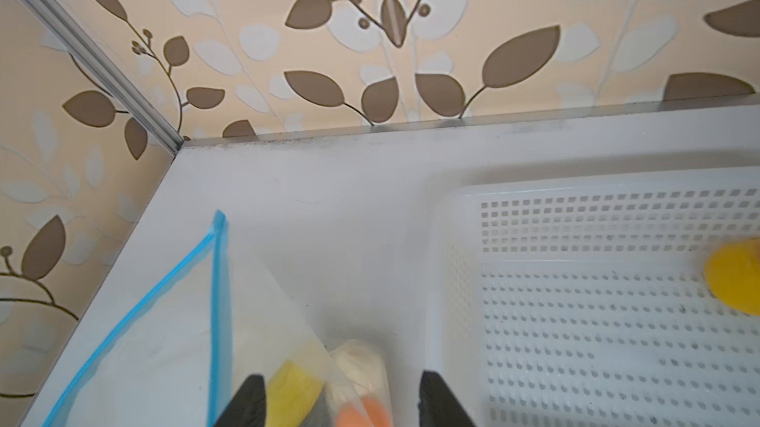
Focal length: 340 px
Question: Determine whether the white perforated basket @ x=641, y=398 is within 30 inches of the end-effector fingertips. Reply YES or NO.
Answer: YES.

